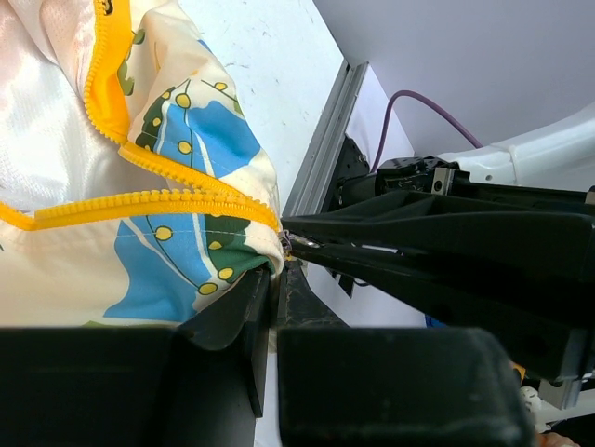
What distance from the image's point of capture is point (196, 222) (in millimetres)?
116

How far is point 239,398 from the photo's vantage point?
0.222 ft

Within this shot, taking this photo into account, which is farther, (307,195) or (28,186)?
(307,195)

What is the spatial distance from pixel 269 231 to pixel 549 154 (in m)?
0.388

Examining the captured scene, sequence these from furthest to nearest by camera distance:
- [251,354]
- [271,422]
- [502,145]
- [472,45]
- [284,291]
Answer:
[472,45], [502,145], [271,422], [284,291], [251,354]

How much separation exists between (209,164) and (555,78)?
0.646m

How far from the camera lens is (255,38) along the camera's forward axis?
16.11 inches

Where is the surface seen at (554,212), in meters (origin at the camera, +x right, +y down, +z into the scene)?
(0.088, -0.005, 0.121)

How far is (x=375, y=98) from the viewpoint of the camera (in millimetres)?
646

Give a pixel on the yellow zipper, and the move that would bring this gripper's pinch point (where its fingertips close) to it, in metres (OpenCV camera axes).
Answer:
(159,200), offset (-0.037, -0.025, -0.032)

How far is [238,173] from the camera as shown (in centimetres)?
13.9

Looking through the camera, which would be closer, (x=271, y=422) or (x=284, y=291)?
(x=284, y=291)

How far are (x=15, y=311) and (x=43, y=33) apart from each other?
17.4 centimetres

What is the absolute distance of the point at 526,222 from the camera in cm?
12.4

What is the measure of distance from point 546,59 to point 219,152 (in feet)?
2.027

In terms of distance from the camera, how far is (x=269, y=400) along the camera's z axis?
11.7 centimetres

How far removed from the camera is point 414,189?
1.242 ft

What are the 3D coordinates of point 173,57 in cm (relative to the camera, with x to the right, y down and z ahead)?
(-5.4, -7.9, 16.8)
